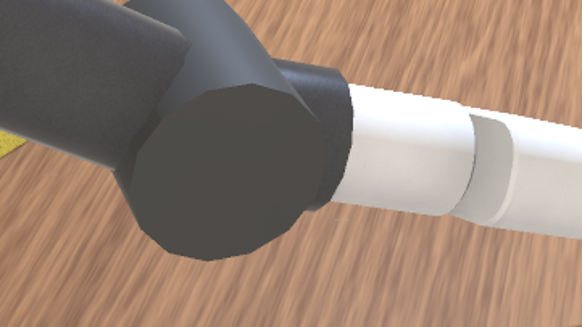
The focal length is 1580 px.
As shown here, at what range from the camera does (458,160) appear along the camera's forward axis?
829 mm

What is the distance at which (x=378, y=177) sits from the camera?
32.11 inches

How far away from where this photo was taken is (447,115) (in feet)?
2.742

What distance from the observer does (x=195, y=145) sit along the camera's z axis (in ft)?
2.440

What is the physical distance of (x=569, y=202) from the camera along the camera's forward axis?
0.819 metres

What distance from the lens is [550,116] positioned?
3.860 ft
